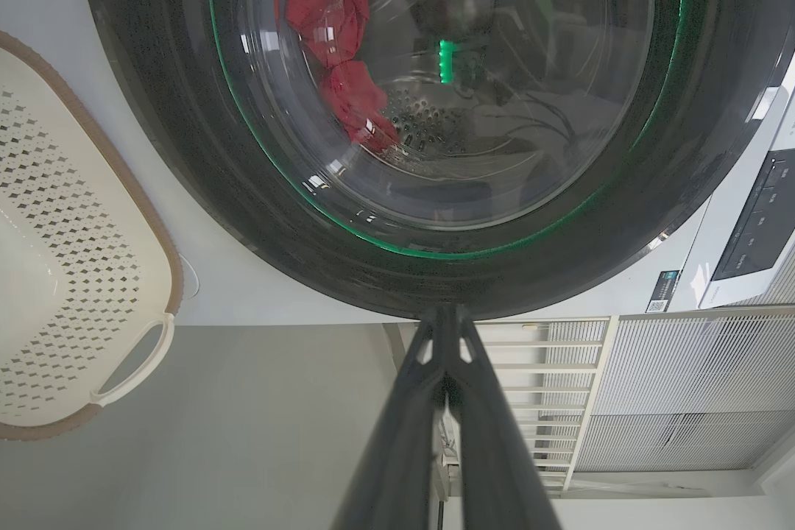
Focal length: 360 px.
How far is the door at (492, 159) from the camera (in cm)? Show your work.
Actual span: about 47.1 cm
Opposite edges: (163, 159), (737, 159)
Span in pixels = 737 - 163 = 574 px
Distance = focal length * actual span / span in pixels = 360 * 47.1 / 574 = 29.5 cm
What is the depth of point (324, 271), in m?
0.368
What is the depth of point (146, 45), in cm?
25.4
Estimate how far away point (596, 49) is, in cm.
29.3
